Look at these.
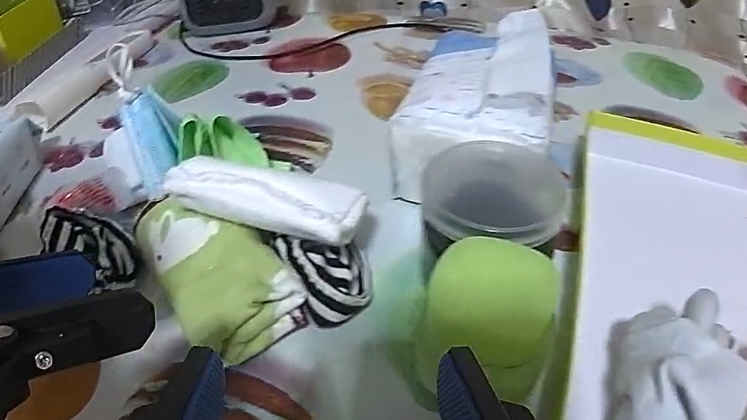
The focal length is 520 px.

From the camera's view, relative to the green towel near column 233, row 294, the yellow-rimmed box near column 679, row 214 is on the right.
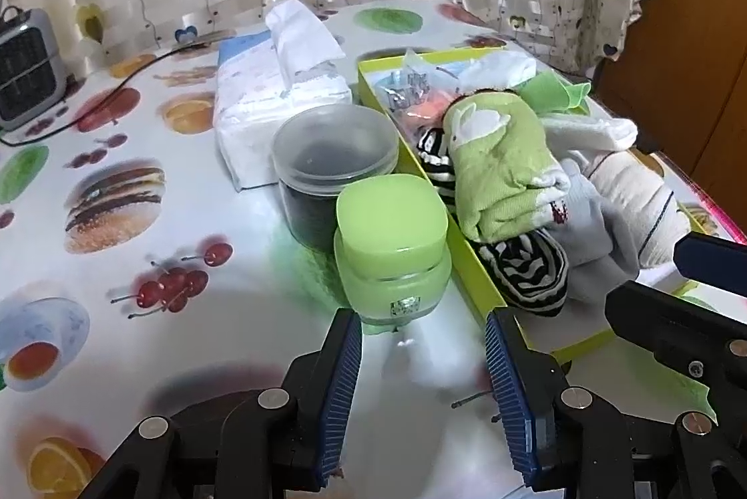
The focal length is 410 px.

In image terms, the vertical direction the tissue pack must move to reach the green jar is down.
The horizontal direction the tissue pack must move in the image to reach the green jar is right.
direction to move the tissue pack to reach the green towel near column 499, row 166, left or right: right
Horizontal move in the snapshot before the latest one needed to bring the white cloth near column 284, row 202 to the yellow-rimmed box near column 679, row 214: right.
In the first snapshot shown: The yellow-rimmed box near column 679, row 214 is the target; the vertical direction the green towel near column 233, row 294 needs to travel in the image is up.
